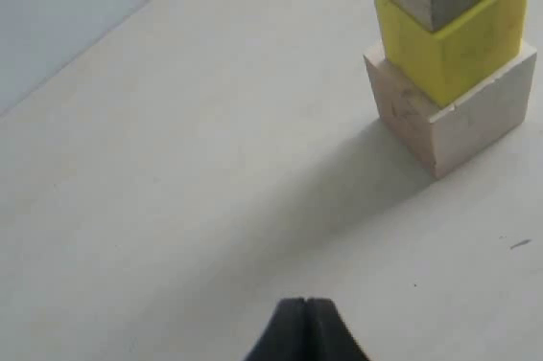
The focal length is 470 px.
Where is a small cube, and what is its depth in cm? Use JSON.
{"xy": [446, 136], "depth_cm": 32.0}
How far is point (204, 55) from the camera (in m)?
0.505
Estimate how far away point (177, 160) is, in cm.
45.7
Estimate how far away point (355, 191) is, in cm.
38.4
